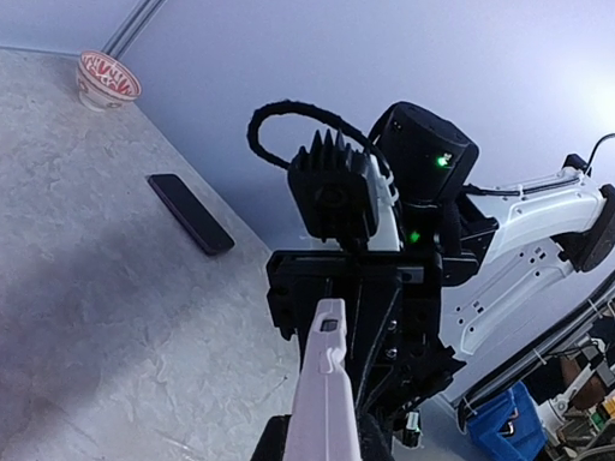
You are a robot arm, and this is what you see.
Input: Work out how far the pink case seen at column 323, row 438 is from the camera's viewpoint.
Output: Close to 74mm.
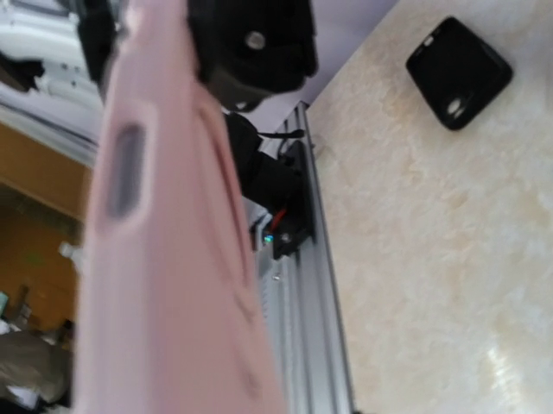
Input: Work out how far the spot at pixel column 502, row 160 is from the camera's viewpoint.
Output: Close to 297mm.
